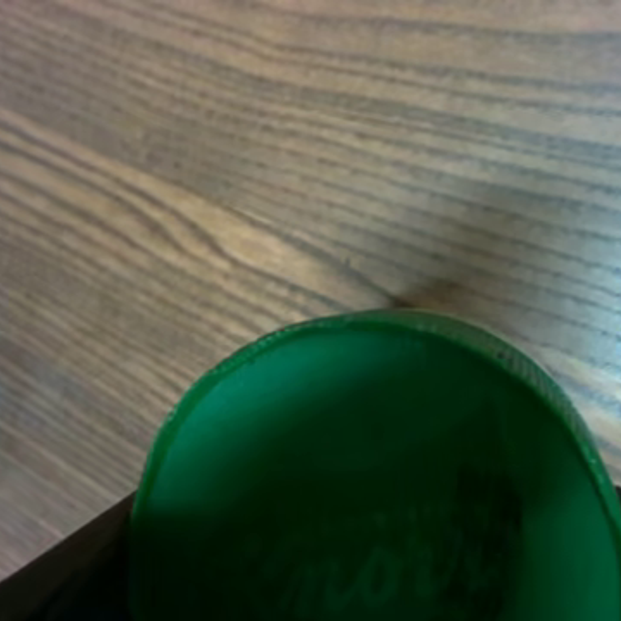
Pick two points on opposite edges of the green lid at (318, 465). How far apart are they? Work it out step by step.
Actual span ≈ 5.7 cm
Endpoints: (147, 465), (602, 465)
Apparent span = 602 − 147 = 455 px
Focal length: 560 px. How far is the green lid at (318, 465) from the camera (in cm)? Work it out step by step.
Depth = focal length × actual span ÷ apparent span = 560 × 5.7 ÷ 455 = 7.0 cm
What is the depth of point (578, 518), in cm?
6.6
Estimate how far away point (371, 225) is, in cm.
15.9
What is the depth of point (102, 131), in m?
0.182
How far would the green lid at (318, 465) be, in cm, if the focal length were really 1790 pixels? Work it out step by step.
Depth = focal length × actual span ÷ apparent span = 1790 × 5.7 ÷ 455 = 22.4 cm
